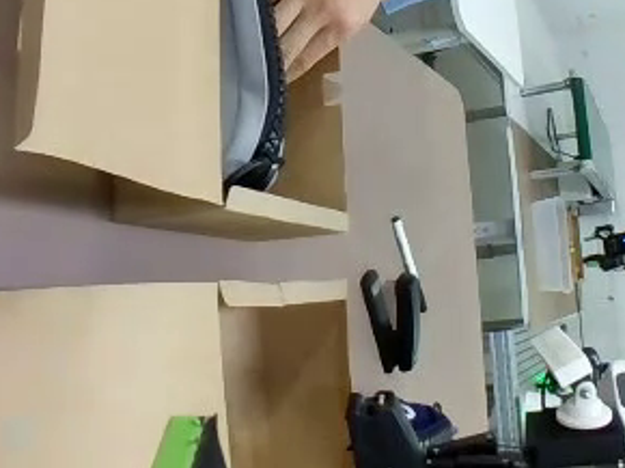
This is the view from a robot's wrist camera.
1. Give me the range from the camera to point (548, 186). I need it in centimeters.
Roughly 224.8 cm
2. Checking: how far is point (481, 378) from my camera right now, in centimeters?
Roughly 119.7 cm
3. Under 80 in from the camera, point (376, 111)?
Yep
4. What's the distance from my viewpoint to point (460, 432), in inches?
Roughly 42.6 in
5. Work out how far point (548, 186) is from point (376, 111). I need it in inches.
Roughly 57.7 in
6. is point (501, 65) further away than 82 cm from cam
Yep
